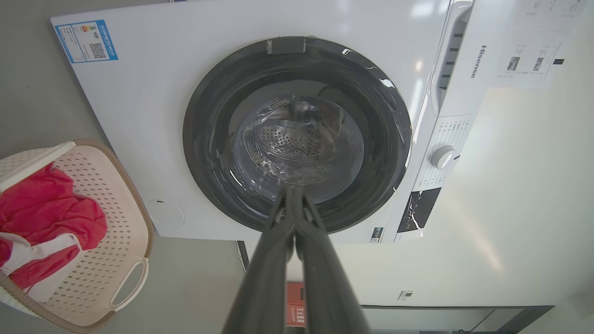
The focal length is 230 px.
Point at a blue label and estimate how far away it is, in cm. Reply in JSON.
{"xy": [86, 41], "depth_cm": 43.6}
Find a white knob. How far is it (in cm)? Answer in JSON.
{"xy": [443, 157], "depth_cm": 55.8}
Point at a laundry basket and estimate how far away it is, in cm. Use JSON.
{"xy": [115, 209], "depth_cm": 49.6}
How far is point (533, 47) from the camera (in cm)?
47.7
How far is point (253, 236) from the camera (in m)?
0.69
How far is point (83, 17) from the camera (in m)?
0.42
